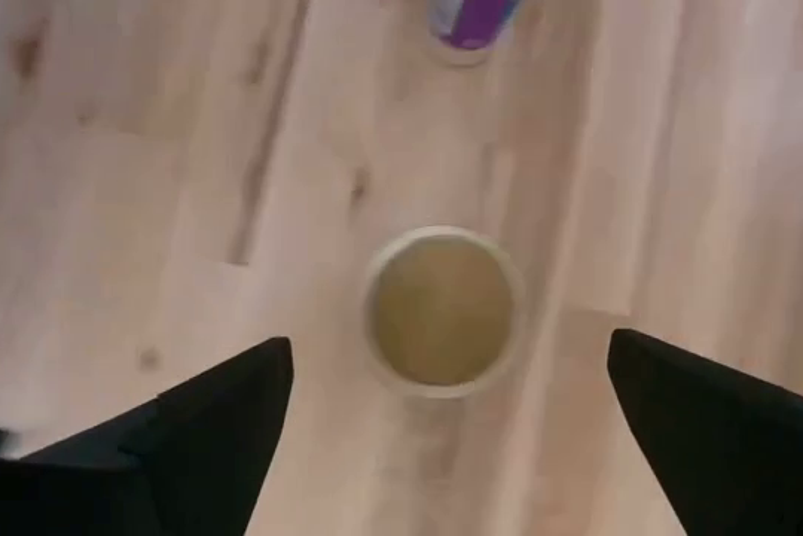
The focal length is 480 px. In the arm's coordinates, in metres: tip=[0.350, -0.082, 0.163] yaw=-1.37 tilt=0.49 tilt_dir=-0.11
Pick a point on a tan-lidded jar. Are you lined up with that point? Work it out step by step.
Tan-lidded jar: pixel (440, 310)
Where the gripper would land: (412, 347)
Error right in the image ~ 0.010 m
Error up in the image ~ 0.012 m
Image right, in the arm's axes = (cos(yaw), sin(yaw)) = (cos(-1.37), sin(-1.37)) = (0.199, -0.980)
Image up, in the arm's axes = (-sin(yaw), cos(yaw)) = (0.980, 0.199)
Move = error right * image right + error up * image up = 0.010 * (0.199, -0.980) + 0.012 * (0.980, 0.199) = (0.014, -0.007) m
New position = tip + move = (0.350, -0.082) + (0.014, -0.007) = (0.364, -0.089) m
Distance to move = sqrt(0.014**2 + (-0.007)**2) = 0.016 m
Lined up (within 0.02 m)? 0.016 < 0.02, so yes
